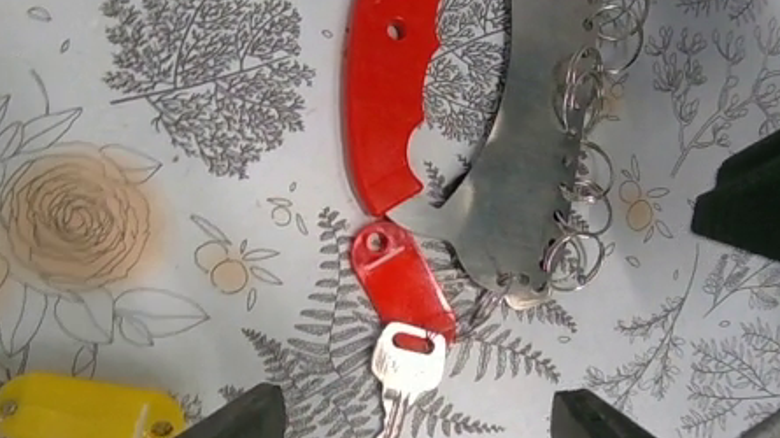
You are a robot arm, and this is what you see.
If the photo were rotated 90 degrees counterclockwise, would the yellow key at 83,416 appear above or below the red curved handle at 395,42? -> Below.
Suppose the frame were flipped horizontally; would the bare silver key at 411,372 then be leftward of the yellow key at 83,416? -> Yes.
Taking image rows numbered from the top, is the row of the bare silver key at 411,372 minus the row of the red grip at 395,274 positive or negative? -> Positive.
